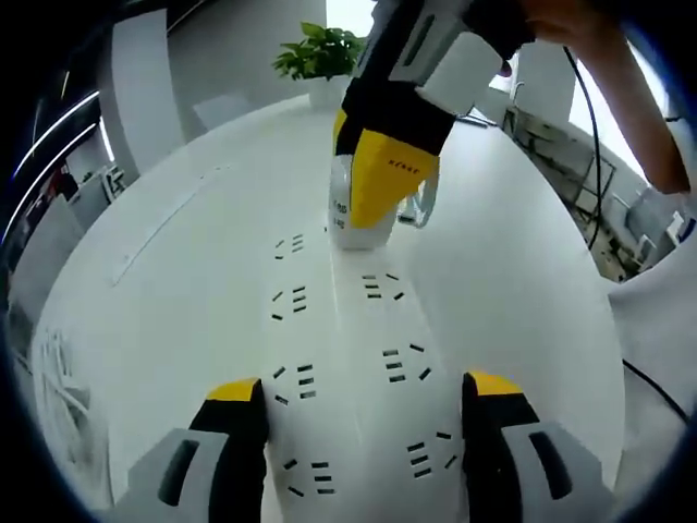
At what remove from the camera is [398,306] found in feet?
0.40

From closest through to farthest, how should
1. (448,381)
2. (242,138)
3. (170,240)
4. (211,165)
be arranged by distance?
(448,381), (170,240), (211,165), (242,138)

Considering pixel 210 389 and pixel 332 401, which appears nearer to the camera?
pixel 332 401

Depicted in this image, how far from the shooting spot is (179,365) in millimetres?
119

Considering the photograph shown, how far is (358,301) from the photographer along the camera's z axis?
123 mm

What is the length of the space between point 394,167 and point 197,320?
6.73 inches

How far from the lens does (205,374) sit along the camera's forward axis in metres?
0.12

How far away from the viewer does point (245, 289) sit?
16.3 cm

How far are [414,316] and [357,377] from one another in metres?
0.04

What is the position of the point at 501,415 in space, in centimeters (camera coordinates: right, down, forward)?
(5.4, 5.5, 6.2)

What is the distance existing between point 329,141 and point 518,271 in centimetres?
38.2

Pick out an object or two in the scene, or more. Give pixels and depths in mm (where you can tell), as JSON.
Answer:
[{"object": "white desk", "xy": [196, 218], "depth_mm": 238}, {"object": "white power strip", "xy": [349, 360], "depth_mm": 102}, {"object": "white charger", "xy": [342, 218], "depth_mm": 128}, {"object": "potted plant", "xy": [321, 55]}]

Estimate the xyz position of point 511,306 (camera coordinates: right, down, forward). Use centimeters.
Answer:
(11.5, 2.6, 14.5)

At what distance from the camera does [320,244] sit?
0.504 ft

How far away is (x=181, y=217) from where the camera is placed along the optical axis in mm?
245

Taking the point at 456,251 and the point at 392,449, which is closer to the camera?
the point at 392,449

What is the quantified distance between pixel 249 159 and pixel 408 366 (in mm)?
421

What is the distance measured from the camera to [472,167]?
1.001 ft
